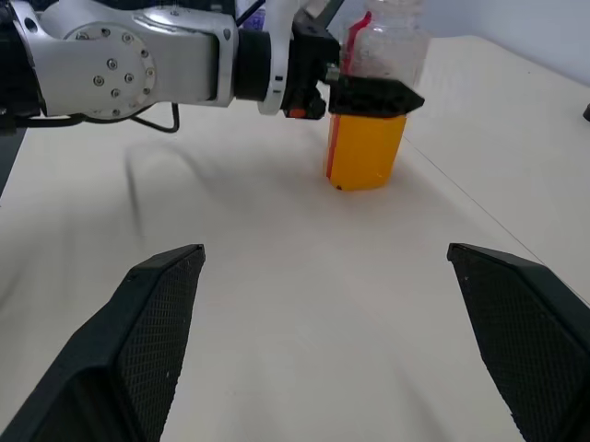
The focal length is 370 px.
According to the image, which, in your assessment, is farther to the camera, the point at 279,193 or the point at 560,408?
the point at 279,193

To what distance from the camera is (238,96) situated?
26.2 cm

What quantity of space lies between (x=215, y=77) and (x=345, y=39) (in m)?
0.10

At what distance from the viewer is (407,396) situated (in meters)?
0.20

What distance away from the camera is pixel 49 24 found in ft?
0.65

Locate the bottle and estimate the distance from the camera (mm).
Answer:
[385,42], 252 mm

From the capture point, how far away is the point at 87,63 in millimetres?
204

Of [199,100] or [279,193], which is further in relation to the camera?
[279,193]

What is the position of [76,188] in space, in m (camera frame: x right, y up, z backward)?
(-0.185, 0.028, -0.311)

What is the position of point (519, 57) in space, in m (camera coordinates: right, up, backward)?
(0.414, 0.296, -0.653)

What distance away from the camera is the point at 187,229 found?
0.28 metres

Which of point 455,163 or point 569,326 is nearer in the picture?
point 569,326

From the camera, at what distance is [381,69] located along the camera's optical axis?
0.26 metres

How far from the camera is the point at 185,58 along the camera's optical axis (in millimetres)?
231

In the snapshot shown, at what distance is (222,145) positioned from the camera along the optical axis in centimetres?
37.2

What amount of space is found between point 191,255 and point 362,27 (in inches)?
9.05

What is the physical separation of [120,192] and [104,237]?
0.174 feet

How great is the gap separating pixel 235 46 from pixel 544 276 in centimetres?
22.6
